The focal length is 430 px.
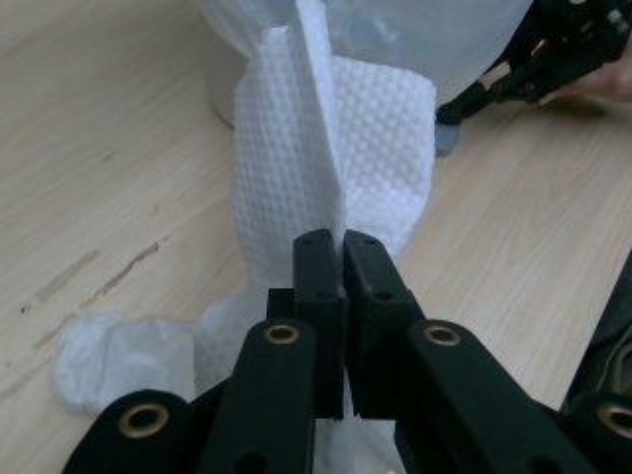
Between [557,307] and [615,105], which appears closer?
[557,307]

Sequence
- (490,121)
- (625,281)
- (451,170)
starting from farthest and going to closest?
(625,281) → (490,121) → (451,170)

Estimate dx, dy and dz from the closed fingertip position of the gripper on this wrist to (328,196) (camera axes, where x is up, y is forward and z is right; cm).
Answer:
(1.9, 0.5, -0.1)

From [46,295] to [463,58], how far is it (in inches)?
10.83

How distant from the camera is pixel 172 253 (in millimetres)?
280

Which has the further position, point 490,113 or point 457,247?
point 490,113

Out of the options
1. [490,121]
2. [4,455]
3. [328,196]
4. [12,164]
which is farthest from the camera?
[490,121]

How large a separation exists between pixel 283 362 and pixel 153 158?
0.940 feet

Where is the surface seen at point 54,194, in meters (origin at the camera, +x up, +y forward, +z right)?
(0.029, 0.287, -0.181)

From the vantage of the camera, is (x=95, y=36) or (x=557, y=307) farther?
(x=95, y=36)

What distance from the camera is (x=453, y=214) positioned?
1.095 ft

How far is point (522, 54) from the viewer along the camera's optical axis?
34.5 cm

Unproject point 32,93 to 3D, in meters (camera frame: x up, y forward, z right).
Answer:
(0.113, 0.326, -0.224)

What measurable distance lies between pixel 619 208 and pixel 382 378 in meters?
0.370

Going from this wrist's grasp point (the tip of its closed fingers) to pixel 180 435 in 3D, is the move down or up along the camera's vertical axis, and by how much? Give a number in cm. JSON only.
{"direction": "down", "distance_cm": 1.7}

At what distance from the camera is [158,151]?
0.318 meters

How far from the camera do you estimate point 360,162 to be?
15.5 centimetres

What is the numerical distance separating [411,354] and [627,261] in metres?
0.523

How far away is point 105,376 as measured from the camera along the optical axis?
218 millimetres

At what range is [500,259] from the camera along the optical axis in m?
0.320

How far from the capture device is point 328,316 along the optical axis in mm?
79

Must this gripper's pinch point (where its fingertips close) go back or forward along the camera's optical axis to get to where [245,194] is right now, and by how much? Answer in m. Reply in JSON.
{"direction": "forward", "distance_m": 0.045}

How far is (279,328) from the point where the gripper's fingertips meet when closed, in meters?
0.043

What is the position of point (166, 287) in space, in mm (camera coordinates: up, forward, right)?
(-32, 268, -95)

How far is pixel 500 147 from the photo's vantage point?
1.236ft

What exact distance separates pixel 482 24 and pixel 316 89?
14.0 centimetres

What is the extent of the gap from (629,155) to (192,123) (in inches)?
15.10
